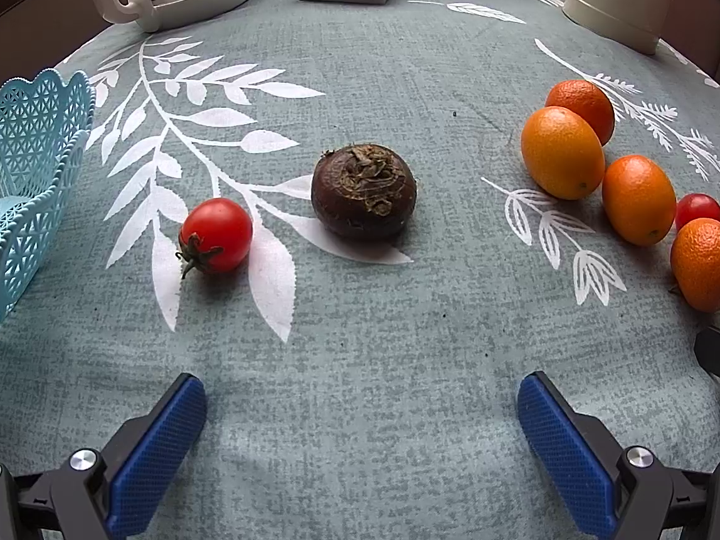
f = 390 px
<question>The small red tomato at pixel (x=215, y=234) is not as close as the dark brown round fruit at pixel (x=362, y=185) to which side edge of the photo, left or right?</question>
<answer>right</answer>
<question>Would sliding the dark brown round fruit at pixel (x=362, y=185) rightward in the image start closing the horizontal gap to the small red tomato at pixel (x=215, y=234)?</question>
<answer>no</answer>
